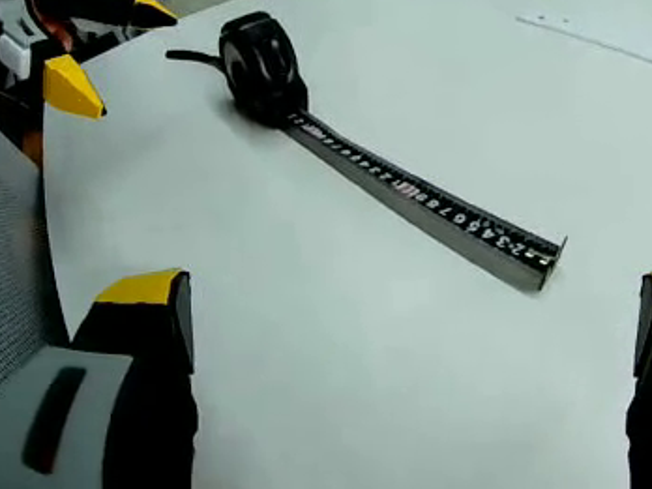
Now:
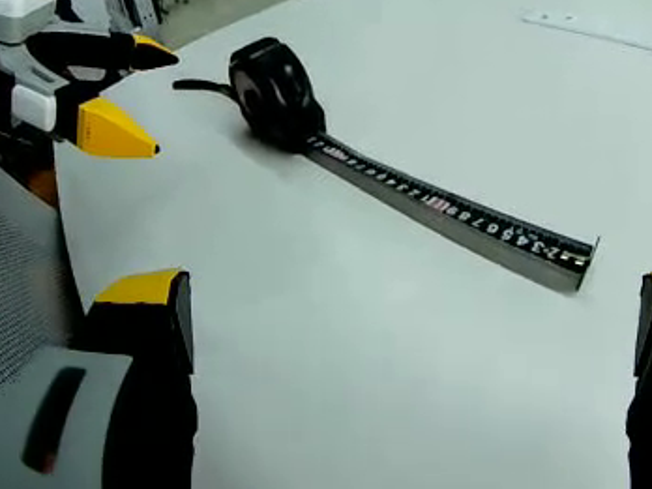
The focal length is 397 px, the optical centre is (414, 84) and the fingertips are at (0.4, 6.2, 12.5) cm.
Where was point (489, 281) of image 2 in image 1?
[455, 274]
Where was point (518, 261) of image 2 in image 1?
[482, 254]
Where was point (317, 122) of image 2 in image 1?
[300, 100]
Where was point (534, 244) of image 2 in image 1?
[500, 238]
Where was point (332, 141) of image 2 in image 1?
[312, 119]
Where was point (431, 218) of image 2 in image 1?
[400, 203]
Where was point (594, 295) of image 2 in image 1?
[557, 296]
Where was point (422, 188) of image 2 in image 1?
[394, 172]
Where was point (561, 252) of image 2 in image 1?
[526, 249]
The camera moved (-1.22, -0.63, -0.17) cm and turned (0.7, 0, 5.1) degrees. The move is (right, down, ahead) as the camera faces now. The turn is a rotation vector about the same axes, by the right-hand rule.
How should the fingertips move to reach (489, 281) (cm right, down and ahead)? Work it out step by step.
In image 1: (455, 274)
Lens distortion: too large to triangulate
Depth ≈ 19.8 cm
Right of the camera ≈ 4.1 cm
Down from the camera ≈ 10.9 cm
From the fingertips = (right, down, depth) − fingertips = (4.1, 10.9, 19.8) − (0.4, 6.2, 12.5) = (3.7, 4.7, 7.3) cm
Between the fingers? no
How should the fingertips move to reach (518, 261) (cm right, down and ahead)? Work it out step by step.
In image 1: (482, 254)
Lens distortion: too large to triangulate
Depth ≈ 20.0 cm
Right of the camera ≈ 5.7 cm
Down from the camera ≈ 9.8 cm
From the fingertips = (right, down, depth) − fingertips = (5.7, 9.8, 20.0) − (0.4, 6.2, 12.5) = (5.3, 3.6, 7.5) cm
Between the fingers? no
